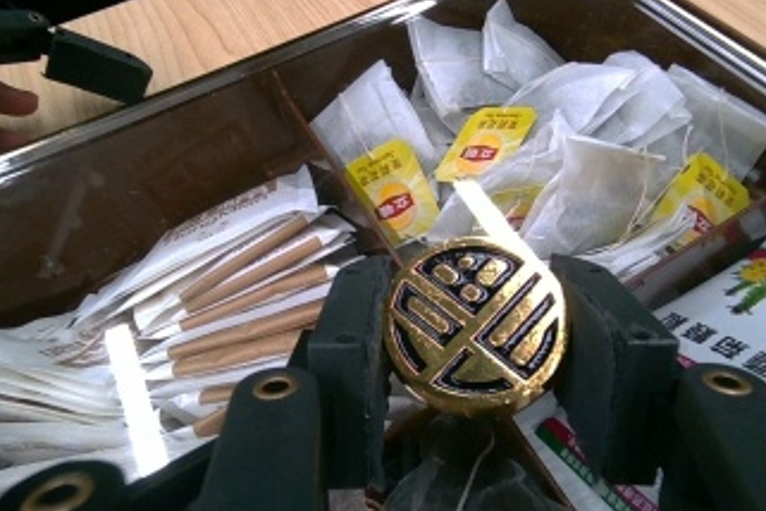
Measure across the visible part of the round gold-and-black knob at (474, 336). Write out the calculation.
True size: about 3.1 cm
Endpoints: (474, 237), (474, 414)
Size in pixels = 414 - 237 = 177 px
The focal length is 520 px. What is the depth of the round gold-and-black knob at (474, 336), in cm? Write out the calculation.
Distance = focal length * true size / size in pixels = 520 * 3.1 / 177 = 9.1 cm
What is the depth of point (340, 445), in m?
0.073
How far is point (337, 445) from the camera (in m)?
0.073
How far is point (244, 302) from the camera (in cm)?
14.5
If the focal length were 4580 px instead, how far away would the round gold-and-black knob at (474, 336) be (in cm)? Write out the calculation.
Distance = focal length * true size / size in pixels = 4580 * 3.1 / 177 = 80.2 cm
